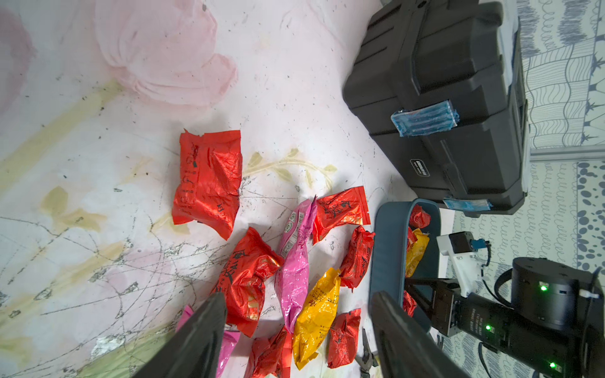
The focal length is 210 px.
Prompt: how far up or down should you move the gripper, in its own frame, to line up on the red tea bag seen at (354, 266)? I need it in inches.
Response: You'd move 6.2 in down.

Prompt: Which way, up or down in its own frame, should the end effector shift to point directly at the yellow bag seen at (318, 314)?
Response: Go down.

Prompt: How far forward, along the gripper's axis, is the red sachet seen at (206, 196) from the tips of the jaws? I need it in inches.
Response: Estimated 3.7 in.

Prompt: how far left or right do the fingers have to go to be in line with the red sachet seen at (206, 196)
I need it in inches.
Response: My estimate is 3.1 in to the left.

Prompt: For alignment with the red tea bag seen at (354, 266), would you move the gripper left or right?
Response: Right, that's it.

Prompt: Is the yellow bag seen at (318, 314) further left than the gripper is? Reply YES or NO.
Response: NO.

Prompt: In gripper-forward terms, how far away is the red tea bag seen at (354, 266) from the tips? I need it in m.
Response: 0.167 m from the fingertips.

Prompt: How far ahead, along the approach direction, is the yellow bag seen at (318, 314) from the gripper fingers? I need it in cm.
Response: Still 11.1 cm.

